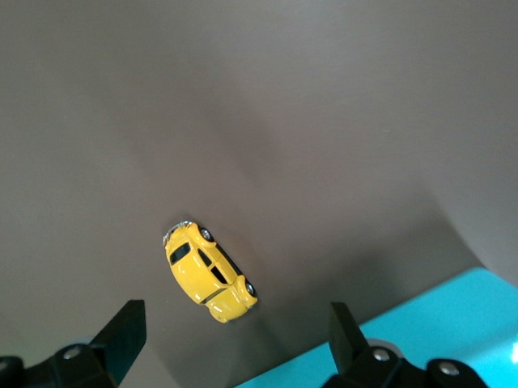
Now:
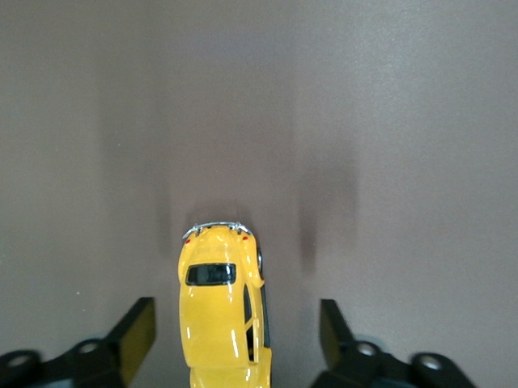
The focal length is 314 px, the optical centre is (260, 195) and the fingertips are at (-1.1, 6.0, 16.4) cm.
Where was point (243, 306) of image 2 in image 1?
[204, 262]
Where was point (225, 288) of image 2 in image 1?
[188, 255]
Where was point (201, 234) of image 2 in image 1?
[169, 238]
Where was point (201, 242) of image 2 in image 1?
[171, 241]
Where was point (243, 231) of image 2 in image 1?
[187, 224]
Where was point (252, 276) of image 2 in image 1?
[202, 245]
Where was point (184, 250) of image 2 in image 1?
[166, 250]
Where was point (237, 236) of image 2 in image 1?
[185, 228]
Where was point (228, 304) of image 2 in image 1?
[194, 262]
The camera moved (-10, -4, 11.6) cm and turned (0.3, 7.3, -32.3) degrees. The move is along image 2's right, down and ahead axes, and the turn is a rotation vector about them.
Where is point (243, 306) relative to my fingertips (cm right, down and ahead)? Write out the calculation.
In image 1: (204, 262)
Lens distortion: small
Corrected for the turn = (204, 262) rotated by (-0.3, -7.3, 32.3) degrees = (134, 213)
Shift in x = 134 - 243 = -109 px
Pixels from centre = 134 - 260 = -126 px
Depth = (focal length * move right - pixels from centre * move ahead) / shift = (314 * (-10) - (-126) * 11.6) / (-109) = (-3140 - (-1461.6)) / (-109) = -1678.4 / (-109) = 15.4 cm
Right of the camera = (x - centre x) * depth / focal length = (243 - 260) * 15.4 / 314 = -0.8 cm
Down from the camera = (y - centre y) * depth / focal length = (306 - 195) * 15.4 / 314 = 5.4 cm
From the fingertips = (right, down, depth) - fingertips = (-0.8, 5.4, 15.4) - (-1.1, 6.0, 16.4) = (0.3, -0.6, -1.0) cm
Is that point where the fingertips would close? yes
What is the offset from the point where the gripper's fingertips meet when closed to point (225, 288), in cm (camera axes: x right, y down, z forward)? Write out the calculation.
In image 1: (188, 255)
Lens distortion: small
Corrected for the turn = (188, 255) rotated by (-0.3, -7.3, 32.3) degrees = (124, 198)
Shift in x = 124 - 225 = -101 px
Pixels from centre = 124 - 260 = -136 px
Depth = (focal length * move right - pixels from centre * move ahead) / shift = (314 * (-10) - (-136) * 11.6) / (-101) = (-3140 - (-1577.6)) / (-101) = -1562.4 / (-101) = 15.5 cm
Right of the camera = (x - centre x) * depth / focal length = (225 - 260) * 15.5 / 314 = -1.7 cm
Down from the camera = (y - centre y) * depth / focal length = (288 - 195) * 15.5 / 314 = 4.6 cm
From the fingertips = (right, down, depth) - fingertips = (-1.7, 4.6, 15.5) - (-1.1, 6.0, 16.4) = (-0.6, -1.4, -0.9) cm
Is that point where the fingertips would close? maybe
